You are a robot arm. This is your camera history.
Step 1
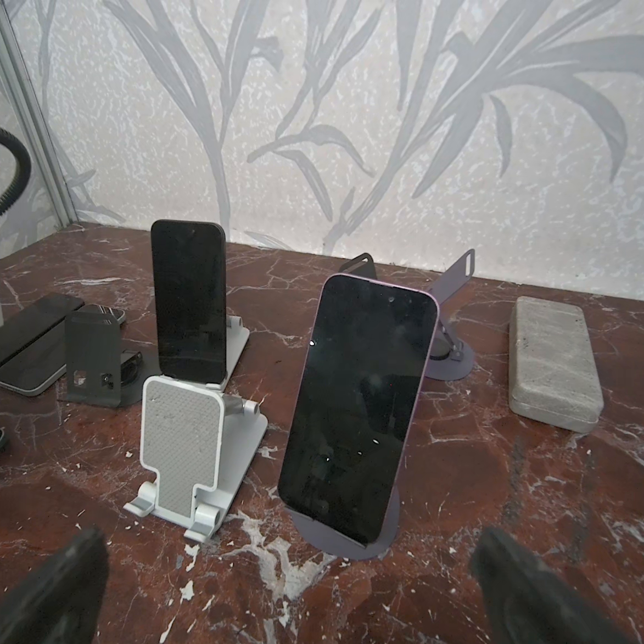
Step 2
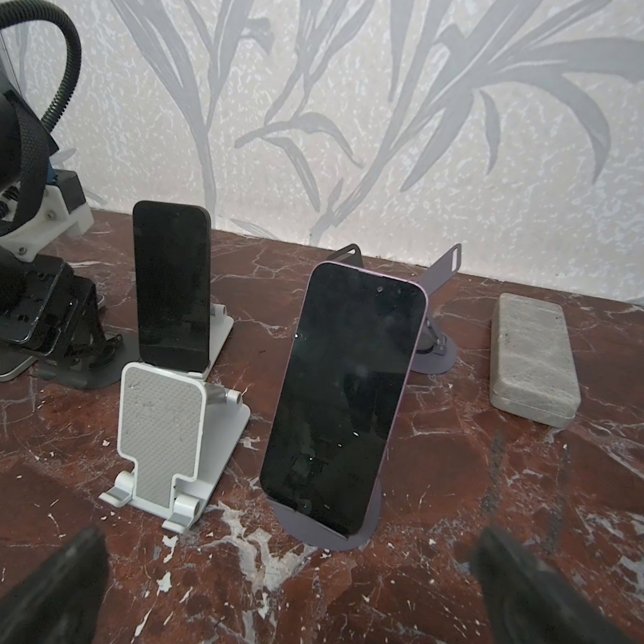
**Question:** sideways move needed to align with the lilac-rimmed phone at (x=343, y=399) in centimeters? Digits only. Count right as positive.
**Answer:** 3.1

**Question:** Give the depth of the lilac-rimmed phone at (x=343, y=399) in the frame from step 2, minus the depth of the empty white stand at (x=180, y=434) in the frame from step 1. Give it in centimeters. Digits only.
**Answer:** -3.9

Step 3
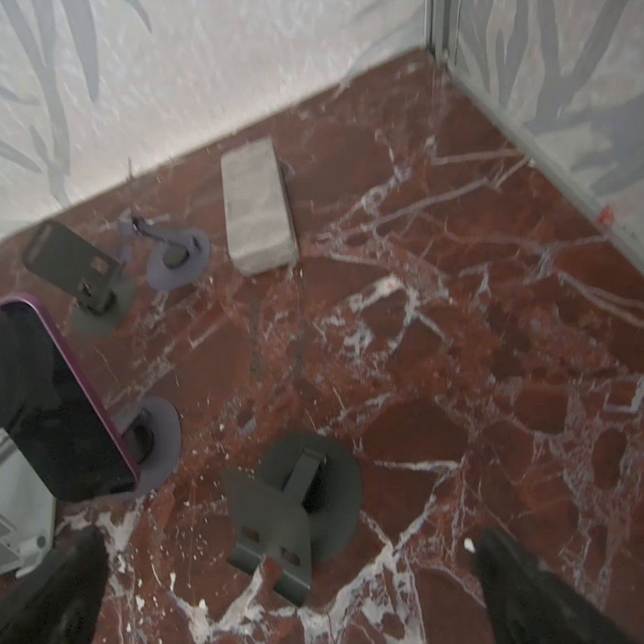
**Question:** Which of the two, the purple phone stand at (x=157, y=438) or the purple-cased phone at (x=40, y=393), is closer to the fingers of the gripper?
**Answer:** purple-cased phone

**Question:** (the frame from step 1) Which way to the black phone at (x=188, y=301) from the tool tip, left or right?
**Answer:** left

